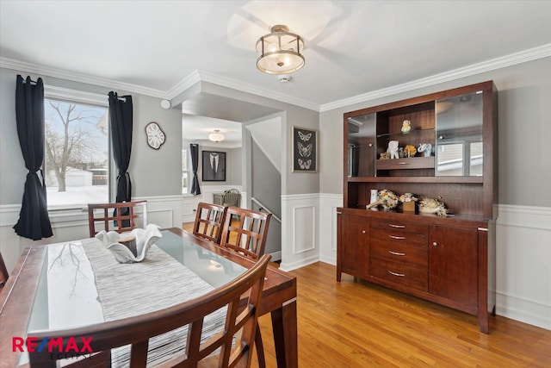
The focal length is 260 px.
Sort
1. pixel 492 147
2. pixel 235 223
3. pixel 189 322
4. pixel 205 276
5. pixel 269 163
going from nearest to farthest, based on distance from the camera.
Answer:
pixel 189 322 → pixel 205 276 → pixel 492 147 → pixel 269 163 → pixel 235 223

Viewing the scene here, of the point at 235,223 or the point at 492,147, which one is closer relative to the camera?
the point at 492,147

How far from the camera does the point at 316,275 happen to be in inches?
132

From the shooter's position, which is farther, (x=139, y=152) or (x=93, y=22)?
(x=139, y=152)

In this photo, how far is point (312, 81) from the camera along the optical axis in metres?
2.92

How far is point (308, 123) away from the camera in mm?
3801

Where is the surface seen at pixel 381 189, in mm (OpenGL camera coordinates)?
(1322, -64, -3236)

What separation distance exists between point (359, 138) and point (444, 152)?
3.02ft

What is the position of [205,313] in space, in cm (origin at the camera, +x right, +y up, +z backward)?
(-15, -27, -55)

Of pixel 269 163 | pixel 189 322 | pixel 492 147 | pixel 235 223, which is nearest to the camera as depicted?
pixel 189 322

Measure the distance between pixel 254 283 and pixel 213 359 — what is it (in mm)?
741

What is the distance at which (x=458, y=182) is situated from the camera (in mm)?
2361

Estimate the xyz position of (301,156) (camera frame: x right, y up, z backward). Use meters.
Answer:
(0.37, 0.39, -3.70)

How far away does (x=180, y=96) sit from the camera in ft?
10.1

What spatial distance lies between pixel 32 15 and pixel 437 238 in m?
3.54

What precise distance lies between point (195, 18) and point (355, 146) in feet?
7.14

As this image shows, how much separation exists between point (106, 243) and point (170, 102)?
232 cm

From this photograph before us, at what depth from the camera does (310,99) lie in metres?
3.62

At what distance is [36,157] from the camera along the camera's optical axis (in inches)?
96.1

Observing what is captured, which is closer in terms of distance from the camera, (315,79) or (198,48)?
(198,48)

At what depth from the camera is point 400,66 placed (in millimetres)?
2562

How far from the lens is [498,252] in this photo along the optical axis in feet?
7.98

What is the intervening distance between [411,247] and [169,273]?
223 cm
